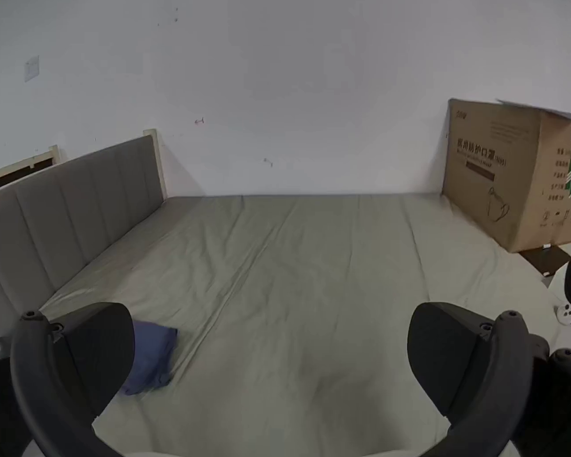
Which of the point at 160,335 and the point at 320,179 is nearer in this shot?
the point at 160,335

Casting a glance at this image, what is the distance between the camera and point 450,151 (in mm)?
1065

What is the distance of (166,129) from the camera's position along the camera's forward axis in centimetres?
111.3

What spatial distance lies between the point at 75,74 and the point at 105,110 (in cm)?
36.1

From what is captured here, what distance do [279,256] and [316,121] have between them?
665 millimetres

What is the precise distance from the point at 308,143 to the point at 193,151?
57.3 centimetres

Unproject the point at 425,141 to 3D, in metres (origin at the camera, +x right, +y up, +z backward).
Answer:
(0.705, 0.406, -1.077)

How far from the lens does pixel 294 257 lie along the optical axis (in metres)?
0.77

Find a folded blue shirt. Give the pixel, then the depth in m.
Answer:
[151, 354], 0.439 m

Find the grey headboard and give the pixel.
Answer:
(40,240)

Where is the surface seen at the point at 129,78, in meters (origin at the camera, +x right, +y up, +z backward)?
(-0.819, 0.760, -0.977)

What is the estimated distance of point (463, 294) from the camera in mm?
551

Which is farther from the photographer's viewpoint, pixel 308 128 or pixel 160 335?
pixel 308 128

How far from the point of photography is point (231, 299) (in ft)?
1.99

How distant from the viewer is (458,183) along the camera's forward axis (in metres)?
1.01

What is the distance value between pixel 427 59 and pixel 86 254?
1.64 metres

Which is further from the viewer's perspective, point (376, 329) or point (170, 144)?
point (170, 144)

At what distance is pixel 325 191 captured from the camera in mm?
1228

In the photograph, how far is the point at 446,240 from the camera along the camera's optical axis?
0.79 m
